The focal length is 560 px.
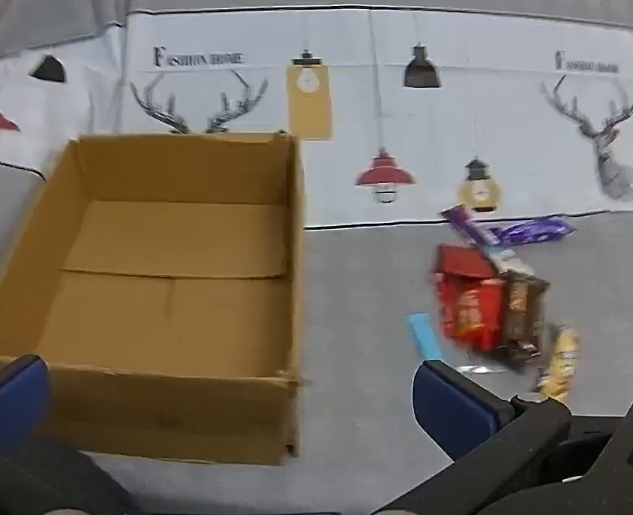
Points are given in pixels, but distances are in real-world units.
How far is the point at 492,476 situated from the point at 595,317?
73.2 centimetres

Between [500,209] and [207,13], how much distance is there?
52.8 cm

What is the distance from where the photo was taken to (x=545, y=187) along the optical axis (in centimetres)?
85.1

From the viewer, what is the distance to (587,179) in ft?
2.865

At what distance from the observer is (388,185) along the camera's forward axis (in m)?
0.804

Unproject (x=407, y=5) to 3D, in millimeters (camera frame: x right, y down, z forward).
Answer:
(153, -390, 814)

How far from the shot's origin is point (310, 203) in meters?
0.781

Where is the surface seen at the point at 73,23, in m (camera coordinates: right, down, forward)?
(-0.362, -0.357, 0.743)

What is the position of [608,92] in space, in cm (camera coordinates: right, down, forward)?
(53.7, -28.4, 88.6)

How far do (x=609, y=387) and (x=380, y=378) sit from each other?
298mm

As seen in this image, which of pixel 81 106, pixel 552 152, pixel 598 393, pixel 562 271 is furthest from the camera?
pixel 552 152

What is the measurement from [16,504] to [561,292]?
776 millimetres

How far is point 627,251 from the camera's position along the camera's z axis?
0.822m

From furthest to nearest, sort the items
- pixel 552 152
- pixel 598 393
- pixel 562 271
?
pixel 552 152 > pixel 562 271 > pixel 598 393

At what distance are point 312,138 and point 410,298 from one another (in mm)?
269

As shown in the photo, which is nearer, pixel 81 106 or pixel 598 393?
pixel 598 393

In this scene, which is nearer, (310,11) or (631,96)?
(310,11)

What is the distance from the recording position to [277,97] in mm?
784

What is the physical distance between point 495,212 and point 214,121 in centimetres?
43.8

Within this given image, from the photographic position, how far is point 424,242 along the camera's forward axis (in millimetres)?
775

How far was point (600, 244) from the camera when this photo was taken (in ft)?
2.713

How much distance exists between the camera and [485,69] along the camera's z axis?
0.843m
